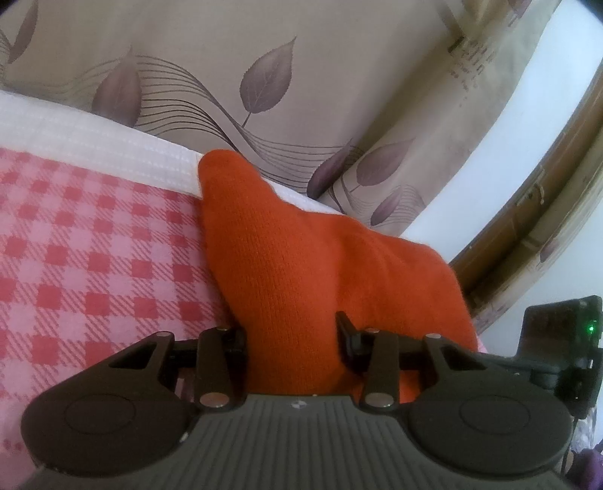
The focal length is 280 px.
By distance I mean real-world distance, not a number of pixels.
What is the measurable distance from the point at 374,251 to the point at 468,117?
1.270 feet

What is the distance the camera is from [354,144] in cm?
36.7

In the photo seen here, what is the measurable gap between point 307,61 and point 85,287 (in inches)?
11.78

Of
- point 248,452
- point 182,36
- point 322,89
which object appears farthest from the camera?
point 322,89

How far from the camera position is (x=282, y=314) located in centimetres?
11.3

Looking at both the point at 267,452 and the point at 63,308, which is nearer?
the point at 267,452

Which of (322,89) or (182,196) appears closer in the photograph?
(182,196)

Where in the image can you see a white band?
(94, 135)

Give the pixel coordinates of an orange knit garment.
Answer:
(302, 245)

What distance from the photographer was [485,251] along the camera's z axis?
95.1 centimetres

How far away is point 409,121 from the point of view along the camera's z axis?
322 millimetres

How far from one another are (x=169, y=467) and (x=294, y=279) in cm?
8.9

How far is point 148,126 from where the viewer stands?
0.806 feet

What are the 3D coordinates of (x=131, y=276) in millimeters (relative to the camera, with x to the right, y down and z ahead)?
(-93, 14, 134)

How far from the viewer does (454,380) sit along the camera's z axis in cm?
6.3

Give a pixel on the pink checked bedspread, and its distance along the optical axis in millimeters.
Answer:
(94, 264), 121 millimeters

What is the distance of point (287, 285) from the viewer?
0.381 feet

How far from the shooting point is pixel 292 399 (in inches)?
2.55

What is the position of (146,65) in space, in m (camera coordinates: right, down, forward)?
(-0.151, -0.182, 0.199)

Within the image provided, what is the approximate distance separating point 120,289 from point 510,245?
1415mm
